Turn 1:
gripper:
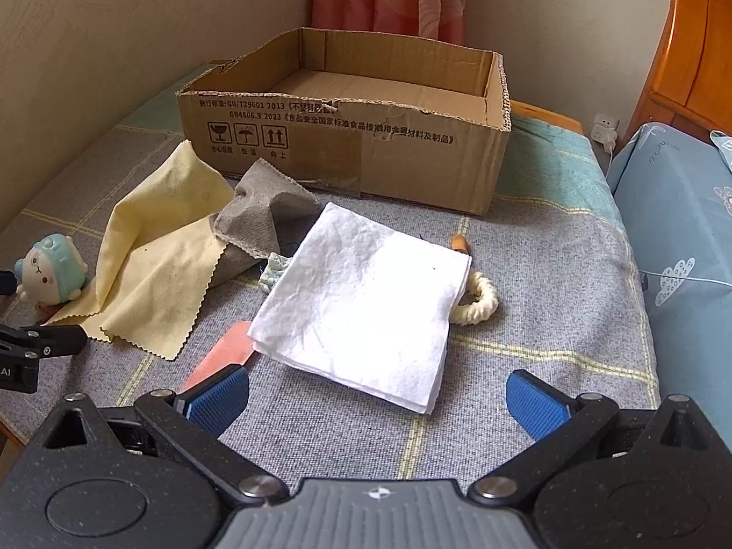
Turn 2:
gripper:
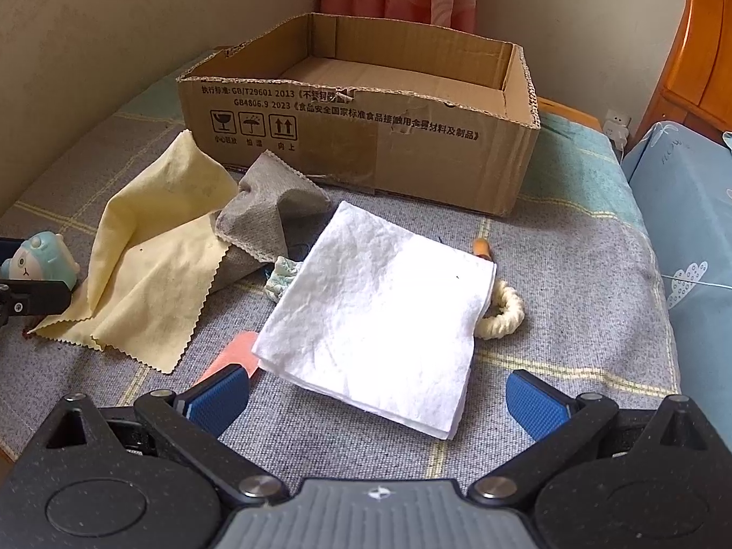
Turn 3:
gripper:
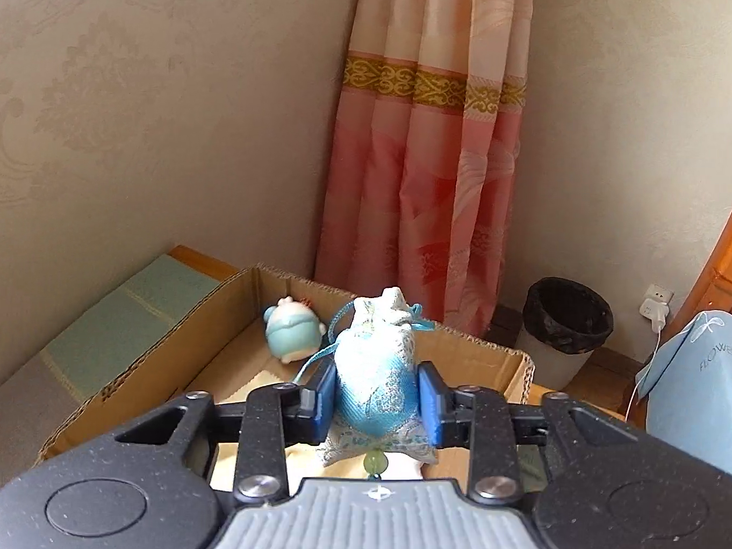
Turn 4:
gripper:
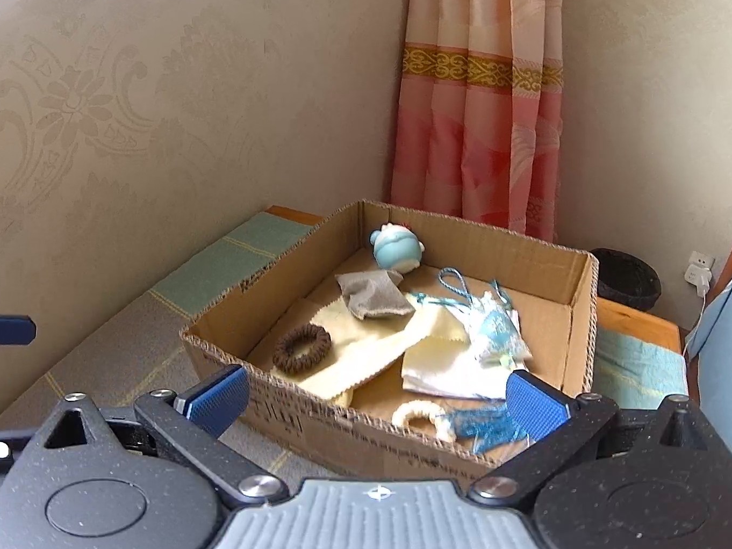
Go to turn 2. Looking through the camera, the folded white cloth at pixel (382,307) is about 19.8 cm away.
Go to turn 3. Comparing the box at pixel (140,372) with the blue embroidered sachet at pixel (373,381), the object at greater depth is the box.
